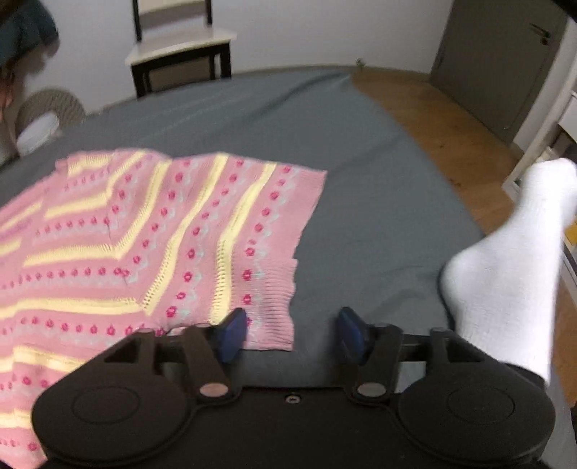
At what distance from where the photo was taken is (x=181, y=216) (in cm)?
21.2

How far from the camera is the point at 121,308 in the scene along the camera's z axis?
0.522 ft

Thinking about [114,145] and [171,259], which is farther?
[114,145]

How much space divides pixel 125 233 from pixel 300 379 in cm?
17.9

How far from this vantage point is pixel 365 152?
0.302 m

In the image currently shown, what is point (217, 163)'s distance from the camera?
0.248m

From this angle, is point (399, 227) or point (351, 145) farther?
point (351, 145)

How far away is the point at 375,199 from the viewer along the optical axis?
0.866 feet

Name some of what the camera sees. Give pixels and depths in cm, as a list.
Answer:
- sleeve (267,252): 20.4 cm

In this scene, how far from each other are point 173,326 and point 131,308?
3.3 centimetres

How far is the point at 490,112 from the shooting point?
135.9 centimetres

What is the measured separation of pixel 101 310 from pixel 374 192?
0.275m

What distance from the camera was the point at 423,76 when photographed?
5.732ft

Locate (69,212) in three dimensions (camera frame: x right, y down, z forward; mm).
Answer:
(-237, -43, 207)

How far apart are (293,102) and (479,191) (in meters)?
1.172

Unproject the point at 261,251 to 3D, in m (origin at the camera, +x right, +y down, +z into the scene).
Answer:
(-0.025, -0.001, 0.203)

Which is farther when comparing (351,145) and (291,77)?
(291,77)

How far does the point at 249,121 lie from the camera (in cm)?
30.7
